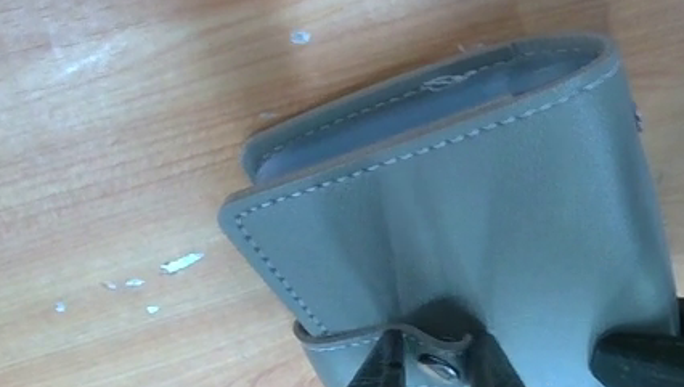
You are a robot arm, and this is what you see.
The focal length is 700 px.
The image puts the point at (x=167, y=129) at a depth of fourteen centimetres.
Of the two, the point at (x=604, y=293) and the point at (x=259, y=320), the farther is the point at (x=259, y=320).
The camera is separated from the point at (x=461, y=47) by fourteen centimetres.
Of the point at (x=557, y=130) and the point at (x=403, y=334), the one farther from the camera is the point at (x=403, y=334).
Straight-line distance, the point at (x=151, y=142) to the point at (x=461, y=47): six centimetres.
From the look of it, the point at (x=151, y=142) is fourteen centimetres from the camera.
